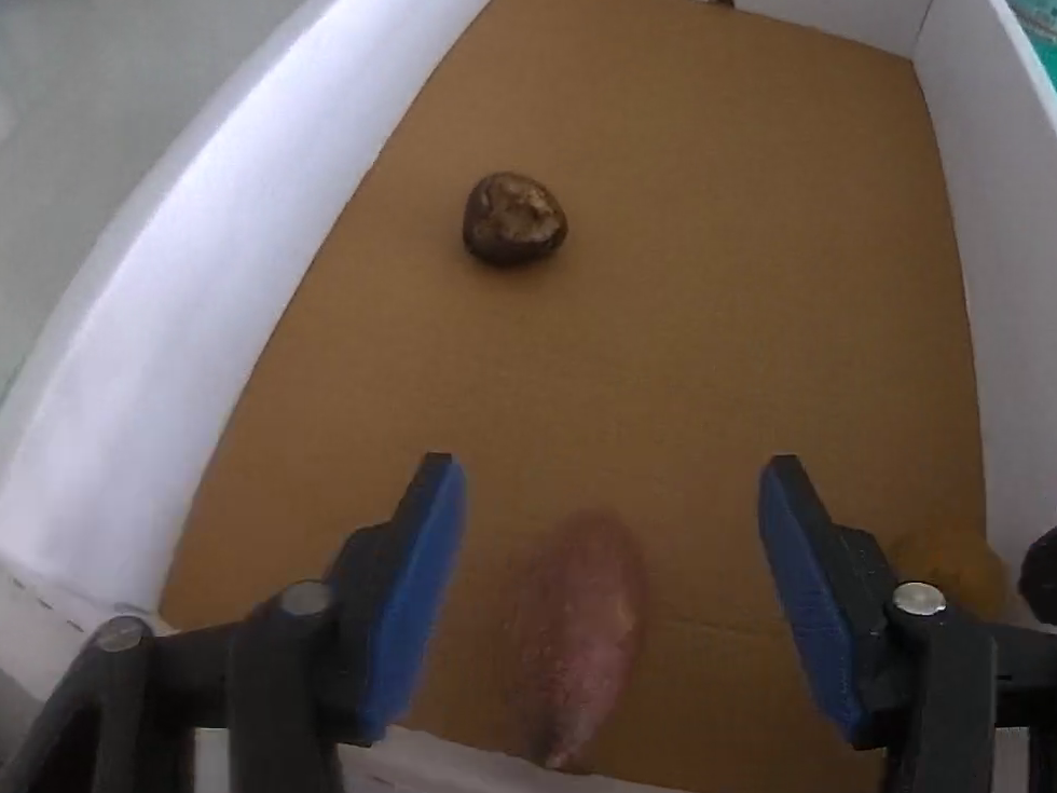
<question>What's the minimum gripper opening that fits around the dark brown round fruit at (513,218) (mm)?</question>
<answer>About 41 millimeters.</answer>
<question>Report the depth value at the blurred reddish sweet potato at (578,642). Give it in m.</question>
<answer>About 0.155 meters.</answer>
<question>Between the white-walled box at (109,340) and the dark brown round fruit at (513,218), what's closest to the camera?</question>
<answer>The white-walled box.</answer>
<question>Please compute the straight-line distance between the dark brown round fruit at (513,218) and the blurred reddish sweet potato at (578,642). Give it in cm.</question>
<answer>About 15.8 centimeters.</answer>
